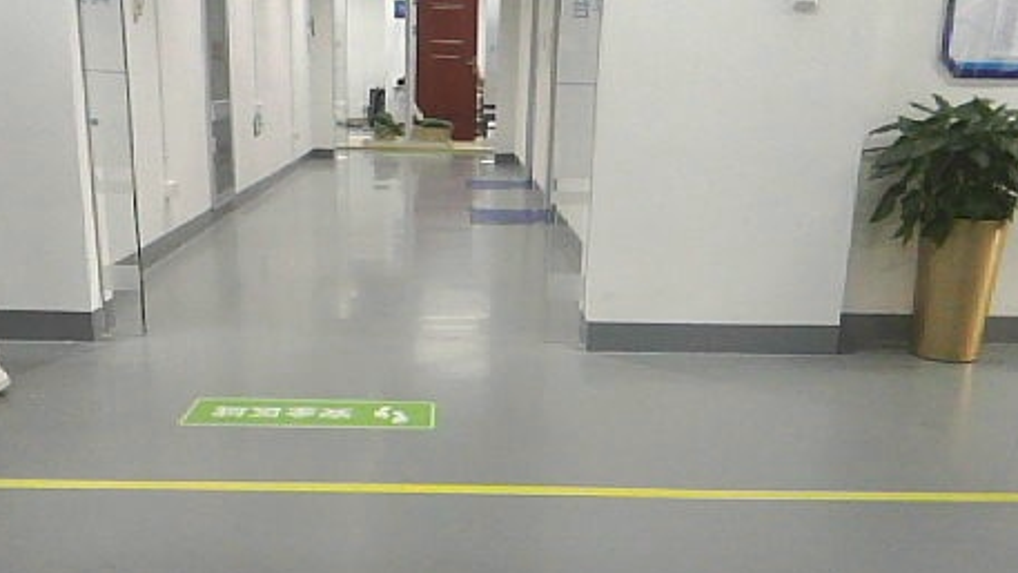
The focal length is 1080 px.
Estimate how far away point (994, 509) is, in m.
2.569
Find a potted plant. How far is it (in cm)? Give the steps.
Location: (970, 161)
Endpoints: (913, 311), (986, 100)
Apparent span = √((986 − 913)² + (311 − 100)²) = 223 px
True span ≈ 74.7 cm
Distance from the camera = focal length × true span / apparent span = 1080 × 74.7 / 223 = 361.8 cm
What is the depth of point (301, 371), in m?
3.612
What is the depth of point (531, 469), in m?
2.762
